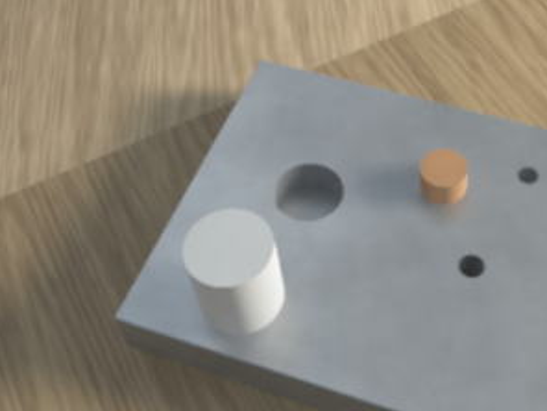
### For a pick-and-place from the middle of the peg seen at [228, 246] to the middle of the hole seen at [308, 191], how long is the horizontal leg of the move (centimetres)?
6.4

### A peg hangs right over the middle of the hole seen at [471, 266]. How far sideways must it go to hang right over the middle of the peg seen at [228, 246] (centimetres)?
10.5

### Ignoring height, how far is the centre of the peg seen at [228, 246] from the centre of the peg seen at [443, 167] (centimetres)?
11.1

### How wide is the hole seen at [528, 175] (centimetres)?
1.0

